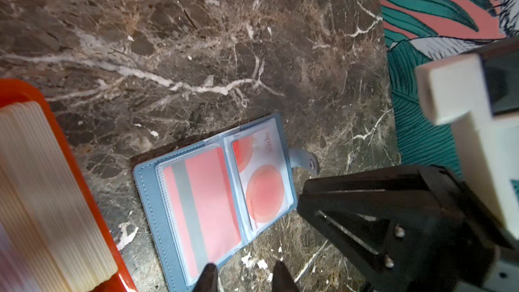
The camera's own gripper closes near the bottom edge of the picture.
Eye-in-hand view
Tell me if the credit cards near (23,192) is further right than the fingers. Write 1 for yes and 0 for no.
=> 0
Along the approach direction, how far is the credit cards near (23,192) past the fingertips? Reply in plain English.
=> To be level with the credit cards near (23,192), the gripper must still advance 1.9 cm.
